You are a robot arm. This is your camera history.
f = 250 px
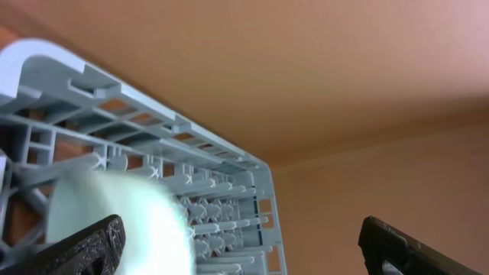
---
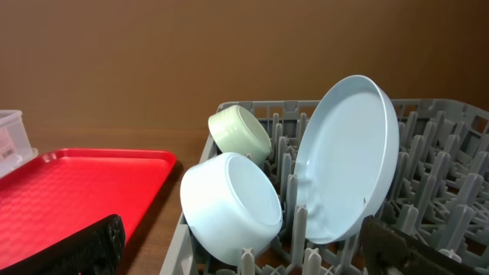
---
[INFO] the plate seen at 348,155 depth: 28.5 cm
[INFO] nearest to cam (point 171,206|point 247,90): point 171,206
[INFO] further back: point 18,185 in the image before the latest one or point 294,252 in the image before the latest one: point 294,252 in the image before the latest one
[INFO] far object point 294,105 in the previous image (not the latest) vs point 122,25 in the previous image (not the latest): point 294,105 in the previous image (not the latest)
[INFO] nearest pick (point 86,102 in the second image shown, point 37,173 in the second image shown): point 37,173 in the second image shown
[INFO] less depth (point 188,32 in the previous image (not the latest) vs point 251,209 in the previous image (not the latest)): point 188,32 in the previous image (not the latest)
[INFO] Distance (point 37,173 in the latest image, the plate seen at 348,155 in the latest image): 55.3 cm
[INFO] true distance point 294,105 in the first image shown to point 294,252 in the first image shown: 43.0 cm
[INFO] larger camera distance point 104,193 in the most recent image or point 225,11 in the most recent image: point 225,11 in the most recent image
